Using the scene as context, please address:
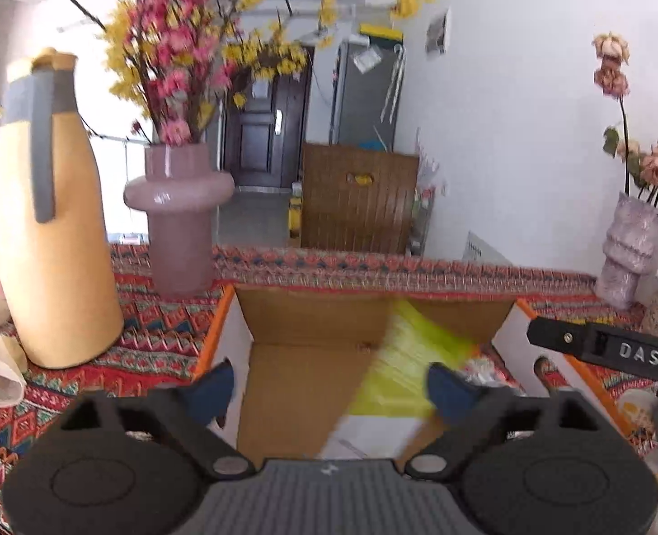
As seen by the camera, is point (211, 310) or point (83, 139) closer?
point (83, 139)

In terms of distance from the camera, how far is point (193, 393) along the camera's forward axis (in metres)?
0.103

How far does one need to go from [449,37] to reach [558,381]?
7.106 feet

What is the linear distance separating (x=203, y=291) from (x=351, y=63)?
2853 mm

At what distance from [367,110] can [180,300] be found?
2835 millimetres

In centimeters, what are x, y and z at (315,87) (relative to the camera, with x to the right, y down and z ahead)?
(-19.0, -246.9, 415.1)

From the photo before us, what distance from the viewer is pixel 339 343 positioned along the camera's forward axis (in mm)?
363

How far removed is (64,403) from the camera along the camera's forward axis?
223mm

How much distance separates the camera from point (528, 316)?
0.332 metres

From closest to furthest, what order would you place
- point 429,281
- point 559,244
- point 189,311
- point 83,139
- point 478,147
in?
1. point 83,139
2. point 189,311
3. point 429,281
4. point 559,244
5. point 478,147

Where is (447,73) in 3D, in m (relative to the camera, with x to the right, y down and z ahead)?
(0.730, -1.222, 1.765)

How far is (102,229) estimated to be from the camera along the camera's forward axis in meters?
0.290

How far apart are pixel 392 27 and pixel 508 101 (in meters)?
2.505

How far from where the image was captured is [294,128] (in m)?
4.429

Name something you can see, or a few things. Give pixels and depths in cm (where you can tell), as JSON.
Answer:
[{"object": "open brown corrugated cardboard box", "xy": [316, 316], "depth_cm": 34.8}, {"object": "glossy green-and-white snack bar wrapper", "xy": [397, 375]}]

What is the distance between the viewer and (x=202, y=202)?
0.384 m

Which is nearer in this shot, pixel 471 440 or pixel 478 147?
pixel 471 440

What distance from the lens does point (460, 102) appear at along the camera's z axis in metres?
1.627
